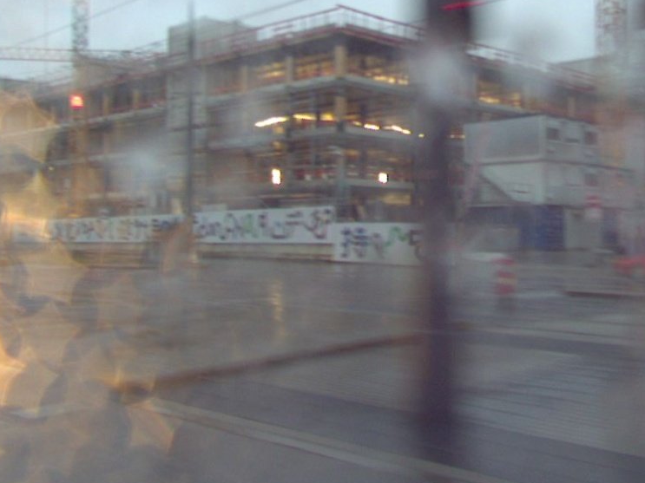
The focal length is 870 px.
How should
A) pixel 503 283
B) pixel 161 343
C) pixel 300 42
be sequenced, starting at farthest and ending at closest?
pixel 300 42
pixel 503 283
pixel 161 343

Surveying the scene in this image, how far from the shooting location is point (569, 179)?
55219 mm

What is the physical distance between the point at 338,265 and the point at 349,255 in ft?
2.60

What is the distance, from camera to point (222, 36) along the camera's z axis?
7500cm

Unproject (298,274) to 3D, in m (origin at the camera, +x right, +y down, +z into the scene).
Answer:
(-1.31, 1.83, 49.79)

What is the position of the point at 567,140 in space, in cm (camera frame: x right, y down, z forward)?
(1589, -634, 5518)

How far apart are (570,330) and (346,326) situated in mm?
2928

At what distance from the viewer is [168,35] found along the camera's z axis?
77.7 metres

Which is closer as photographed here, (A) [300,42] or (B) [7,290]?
(B) [7,290]

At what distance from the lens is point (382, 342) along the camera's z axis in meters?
9.53

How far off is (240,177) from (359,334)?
67.4 m

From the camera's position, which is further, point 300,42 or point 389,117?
point 389,117

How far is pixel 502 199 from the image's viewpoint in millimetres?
55693

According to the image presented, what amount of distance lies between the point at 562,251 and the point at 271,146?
2445cm

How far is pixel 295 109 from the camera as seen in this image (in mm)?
64546

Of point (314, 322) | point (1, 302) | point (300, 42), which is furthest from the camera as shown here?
point (300, 42)

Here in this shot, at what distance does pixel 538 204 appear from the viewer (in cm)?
5360

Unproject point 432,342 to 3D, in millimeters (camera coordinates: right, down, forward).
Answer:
(1264, 1108, 9848)

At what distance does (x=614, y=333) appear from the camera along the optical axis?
1072 cm

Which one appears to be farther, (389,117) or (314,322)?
(389,117)

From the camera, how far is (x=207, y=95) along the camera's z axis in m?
73.9

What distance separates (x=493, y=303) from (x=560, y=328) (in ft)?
9.79

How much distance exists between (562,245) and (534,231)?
2421 mm
